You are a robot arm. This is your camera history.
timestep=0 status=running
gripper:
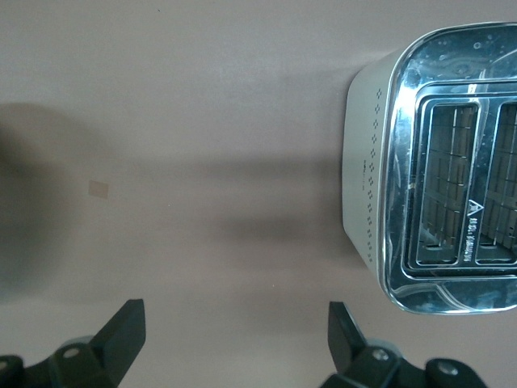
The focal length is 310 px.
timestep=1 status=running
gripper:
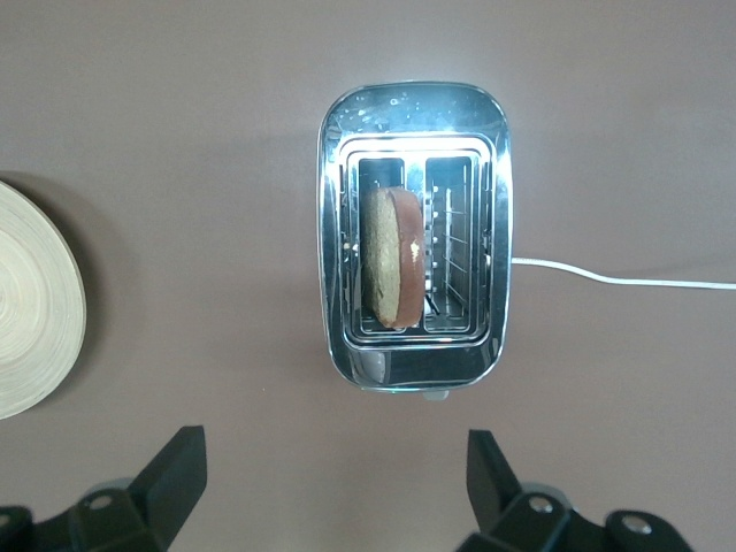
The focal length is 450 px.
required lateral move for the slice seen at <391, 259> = right
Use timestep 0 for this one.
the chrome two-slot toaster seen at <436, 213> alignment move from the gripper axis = 7 inches right, 1 inch up
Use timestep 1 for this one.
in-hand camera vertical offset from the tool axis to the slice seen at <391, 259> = 2 inches up
